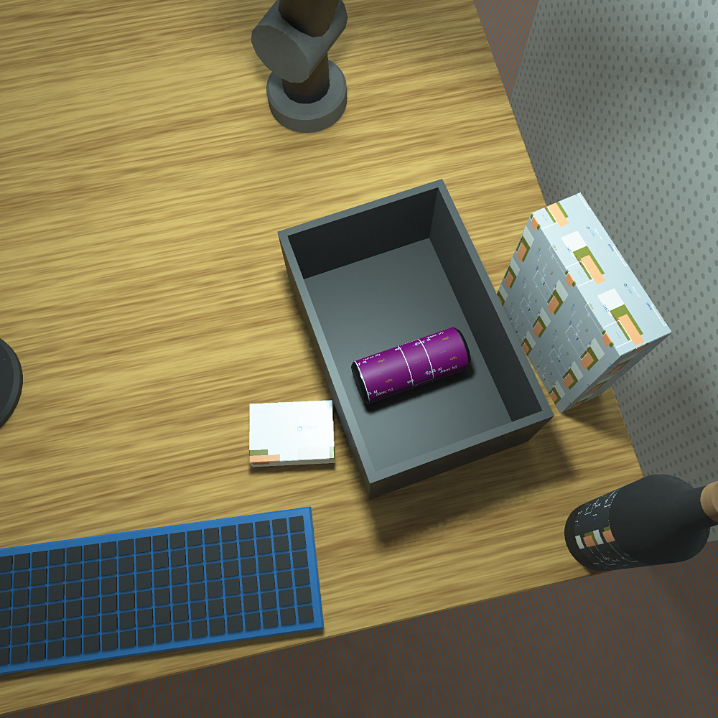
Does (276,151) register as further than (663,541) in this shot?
Yes

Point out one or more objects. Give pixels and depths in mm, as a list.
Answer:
- can [411, 365]: 787 mm
- box [291, 433]: 790 mm

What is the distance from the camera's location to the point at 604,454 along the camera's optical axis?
0.806 metres

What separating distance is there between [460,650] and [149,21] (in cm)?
140.1

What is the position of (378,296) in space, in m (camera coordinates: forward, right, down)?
(0.872, 0.024, -0.079)

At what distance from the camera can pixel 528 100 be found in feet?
5.755

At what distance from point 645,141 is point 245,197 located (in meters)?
0.767

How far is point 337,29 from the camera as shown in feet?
2.786

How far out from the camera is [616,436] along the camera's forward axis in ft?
2.668

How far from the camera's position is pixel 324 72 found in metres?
0.900

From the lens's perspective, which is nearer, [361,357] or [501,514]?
[501,514]

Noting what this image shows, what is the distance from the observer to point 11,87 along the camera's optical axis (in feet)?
3.248

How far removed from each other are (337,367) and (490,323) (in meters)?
0.193

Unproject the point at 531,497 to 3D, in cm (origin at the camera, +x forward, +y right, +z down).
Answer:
(79.0, 19.9, 16.0)

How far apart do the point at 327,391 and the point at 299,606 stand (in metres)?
0.247

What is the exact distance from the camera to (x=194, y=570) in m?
0.751

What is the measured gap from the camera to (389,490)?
2.537 feet

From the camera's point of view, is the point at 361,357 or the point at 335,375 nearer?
the point at 335,375
